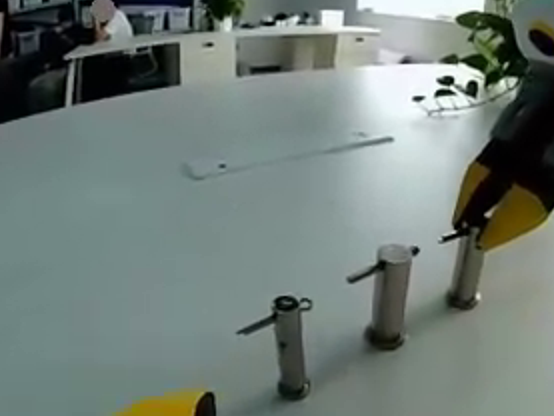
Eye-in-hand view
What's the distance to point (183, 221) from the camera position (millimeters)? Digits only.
405
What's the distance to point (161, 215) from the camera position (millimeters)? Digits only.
419
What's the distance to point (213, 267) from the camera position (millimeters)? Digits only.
336
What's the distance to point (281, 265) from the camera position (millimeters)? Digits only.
333
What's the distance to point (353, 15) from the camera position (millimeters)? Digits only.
4377
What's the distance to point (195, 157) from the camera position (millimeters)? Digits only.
558
